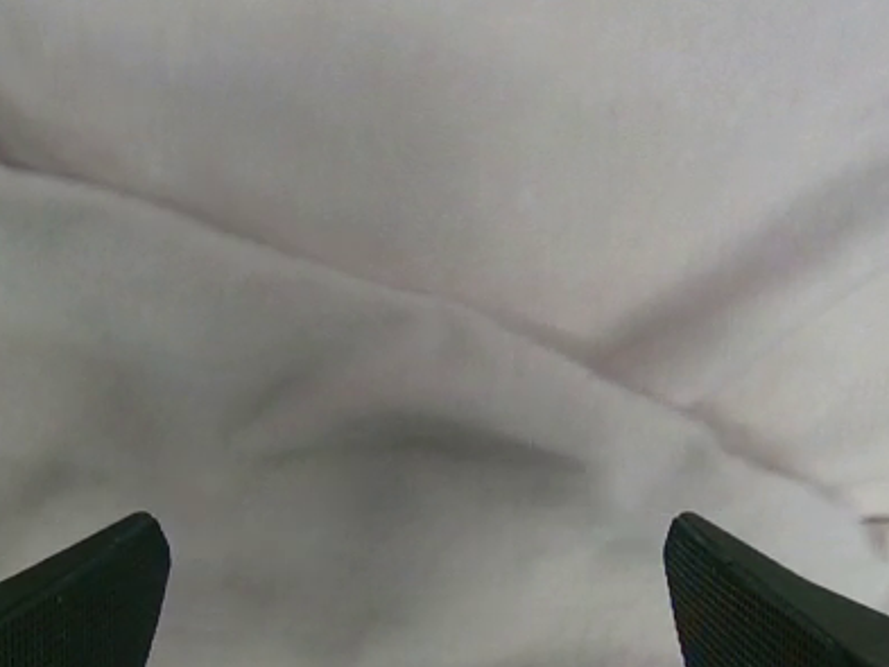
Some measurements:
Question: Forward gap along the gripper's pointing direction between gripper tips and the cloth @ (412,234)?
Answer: 48 mm

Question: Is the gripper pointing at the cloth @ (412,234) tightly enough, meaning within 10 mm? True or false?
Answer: false

